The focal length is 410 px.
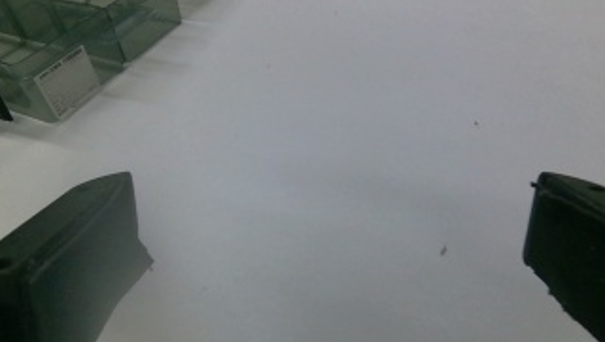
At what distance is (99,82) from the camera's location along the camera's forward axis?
0.245 metres

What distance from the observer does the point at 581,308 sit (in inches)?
3.17

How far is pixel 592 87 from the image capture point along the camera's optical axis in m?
0.227

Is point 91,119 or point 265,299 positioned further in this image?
point 91,119

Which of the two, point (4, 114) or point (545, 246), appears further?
point (4, 114)

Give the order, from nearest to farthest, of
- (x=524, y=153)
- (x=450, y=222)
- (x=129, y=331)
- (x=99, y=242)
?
(x=99, y=242)
(x=129, y=331)
(x=450, y=222)
(x=524, y=153)

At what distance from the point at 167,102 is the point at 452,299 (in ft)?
0.595

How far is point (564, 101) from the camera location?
221 mm

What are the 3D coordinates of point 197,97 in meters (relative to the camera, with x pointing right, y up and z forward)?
(-0.062, 0.043, 0.239)

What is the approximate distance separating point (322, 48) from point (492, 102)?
4.31 inches

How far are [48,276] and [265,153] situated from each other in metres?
0.149

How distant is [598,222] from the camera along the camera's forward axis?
0.074 m

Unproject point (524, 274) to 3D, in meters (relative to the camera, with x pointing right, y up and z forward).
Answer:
(0.084, -0.039, 0.158)

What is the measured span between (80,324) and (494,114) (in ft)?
0.691

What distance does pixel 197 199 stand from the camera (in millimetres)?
189

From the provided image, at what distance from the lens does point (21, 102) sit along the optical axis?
0.220m

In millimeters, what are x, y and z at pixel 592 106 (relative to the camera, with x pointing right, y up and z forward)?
(152, 34, 217)

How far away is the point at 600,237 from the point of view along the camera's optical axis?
0.242 ft

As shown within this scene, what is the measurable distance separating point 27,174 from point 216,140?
9.6 centimetres

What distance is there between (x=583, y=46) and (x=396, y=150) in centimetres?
15.3

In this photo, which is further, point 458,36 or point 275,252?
point 458,36

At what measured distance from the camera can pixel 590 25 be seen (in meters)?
0.269

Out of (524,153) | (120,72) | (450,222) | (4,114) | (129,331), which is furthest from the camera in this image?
(120,72)
